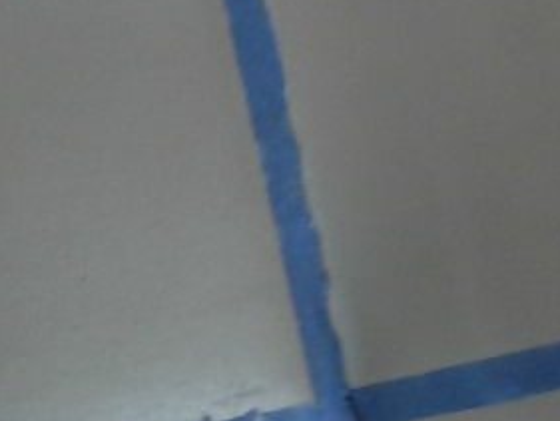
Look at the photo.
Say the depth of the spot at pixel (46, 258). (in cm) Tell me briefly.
Around 22.5 cm.

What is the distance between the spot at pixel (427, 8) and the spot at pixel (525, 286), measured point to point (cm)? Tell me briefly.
6.5 cm or so.

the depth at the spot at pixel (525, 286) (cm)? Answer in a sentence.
It's 20.2 cm away.

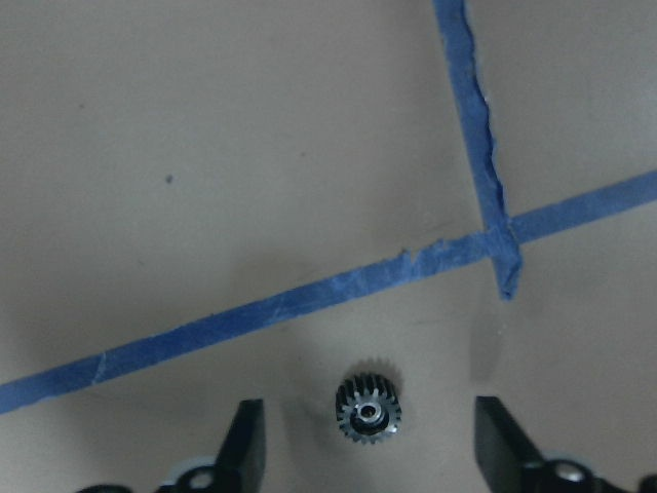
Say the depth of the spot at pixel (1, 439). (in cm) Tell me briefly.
Around 16.5 cm.

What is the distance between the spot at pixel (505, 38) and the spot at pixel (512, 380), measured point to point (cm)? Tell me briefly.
11.5 cm or so.

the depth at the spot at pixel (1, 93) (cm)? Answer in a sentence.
It's 13.5 cm away.

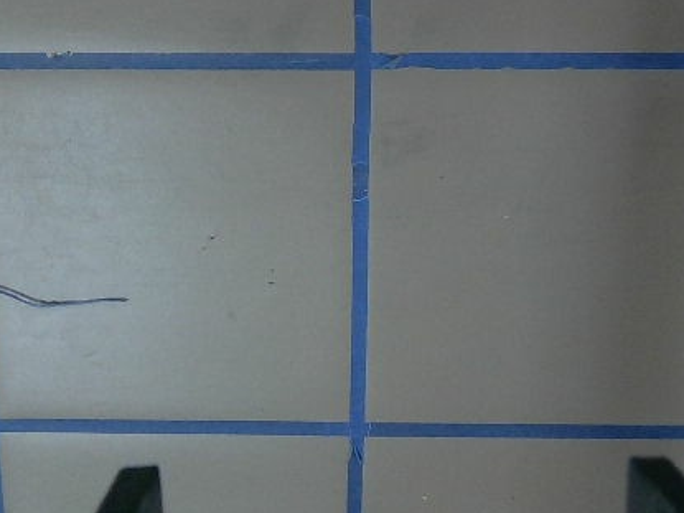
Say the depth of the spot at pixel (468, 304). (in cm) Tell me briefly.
Around 49.4 cm.

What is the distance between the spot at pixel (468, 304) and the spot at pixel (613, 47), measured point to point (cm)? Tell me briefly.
18.2 cm or so.

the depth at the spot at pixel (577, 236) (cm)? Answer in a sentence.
It's 48.2 cm away.

